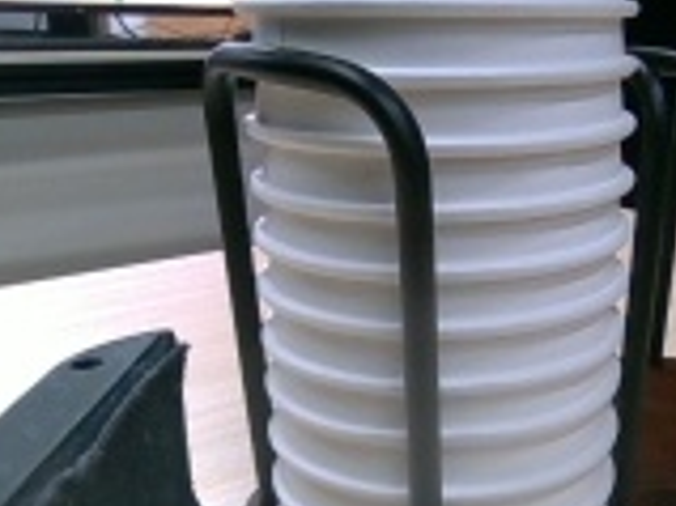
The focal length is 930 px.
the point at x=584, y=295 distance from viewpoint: 19.1 cm
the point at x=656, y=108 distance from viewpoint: 21.1 cm
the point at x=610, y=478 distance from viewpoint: 21.7 cm
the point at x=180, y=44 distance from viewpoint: 142.1 cm
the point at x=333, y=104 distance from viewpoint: 18.1 cm
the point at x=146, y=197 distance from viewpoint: 168.0 cm
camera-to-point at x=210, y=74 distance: 20.1 cm
